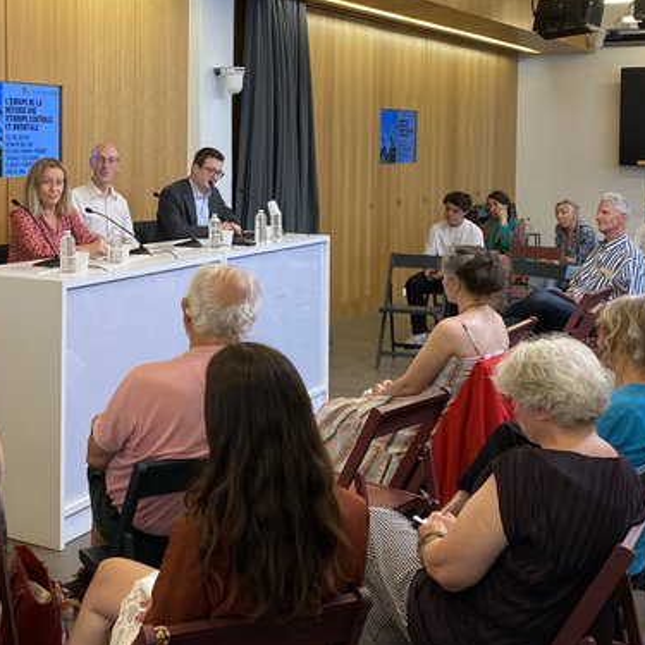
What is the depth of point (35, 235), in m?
5.34
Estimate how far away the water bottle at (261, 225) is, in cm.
620.3
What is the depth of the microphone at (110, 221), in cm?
525.4
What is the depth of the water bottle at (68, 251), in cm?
439.1
